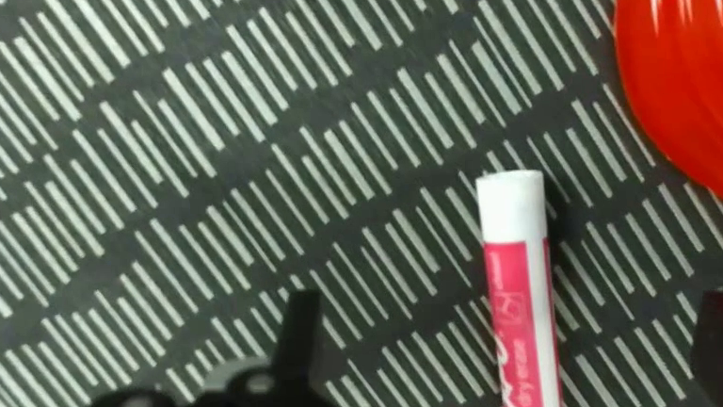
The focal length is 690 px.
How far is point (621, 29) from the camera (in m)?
0.185
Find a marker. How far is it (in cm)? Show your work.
Location: (522, 322)
Edges: (491, 322), (554, 317)
Apparent span = sqrt((554 - 491)^2 + (322 - 317)^2) = 63 px
True span: about 1.7 cm
Depth = focal length * true span / apparent span = 690 * 1.7 / 63 = 18.6 cm
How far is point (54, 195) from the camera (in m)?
0.201
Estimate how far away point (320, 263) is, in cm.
20.5
